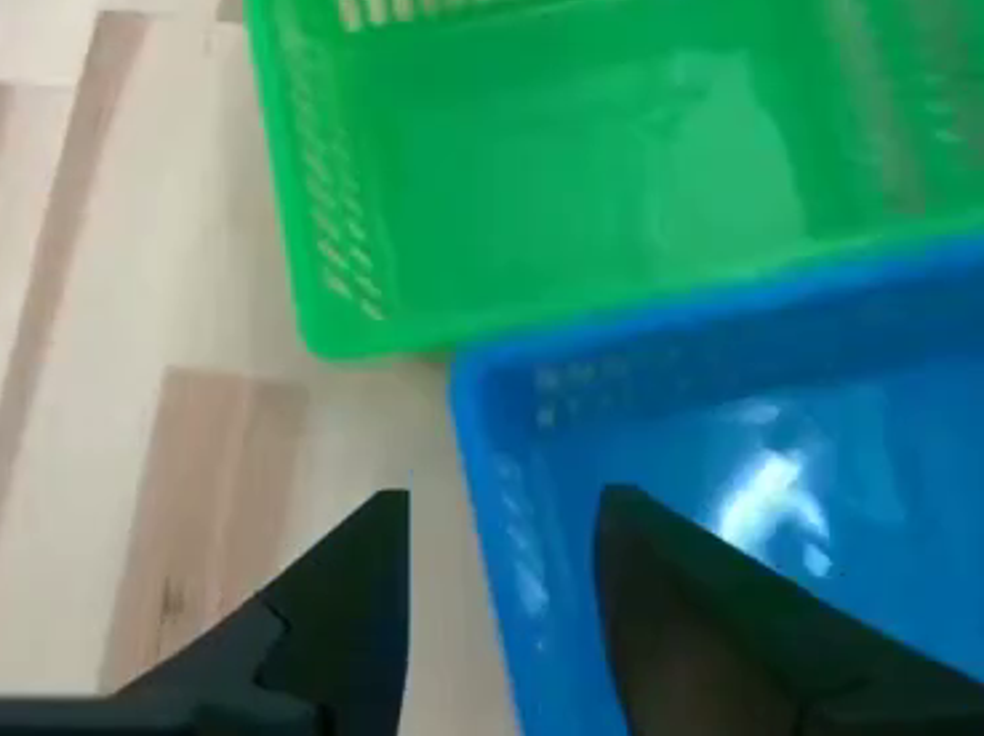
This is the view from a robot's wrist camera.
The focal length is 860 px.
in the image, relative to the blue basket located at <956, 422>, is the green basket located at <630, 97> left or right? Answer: left
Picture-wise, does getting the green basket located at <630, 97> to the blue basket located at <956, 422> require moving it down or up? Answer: down
